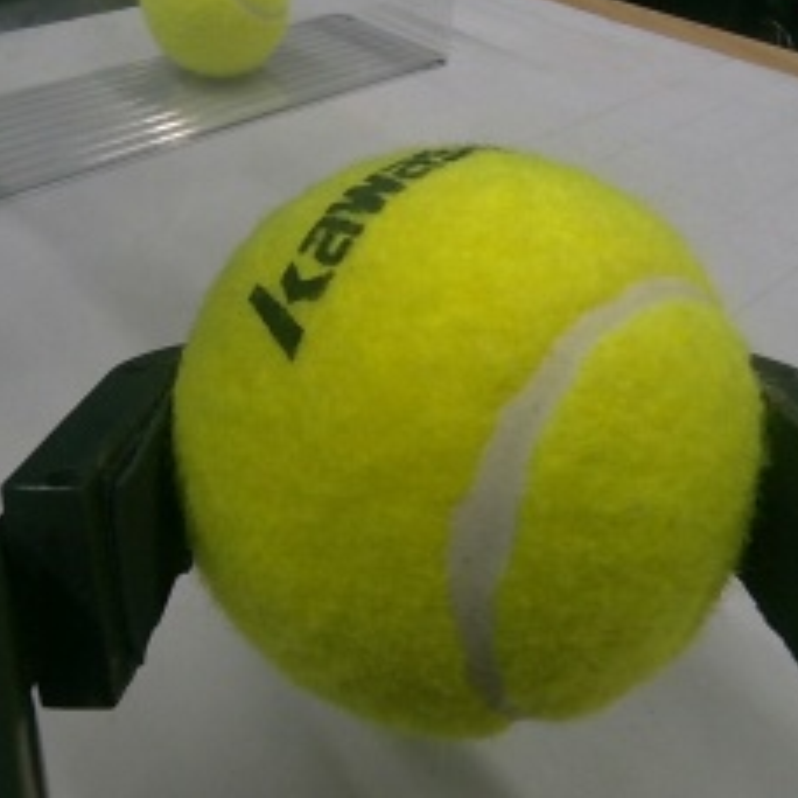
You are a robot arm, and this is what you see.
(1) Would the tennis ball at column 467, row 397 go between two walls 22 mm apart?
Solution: no
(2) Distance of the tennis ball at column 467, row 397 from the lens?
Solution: approximately 53 mm
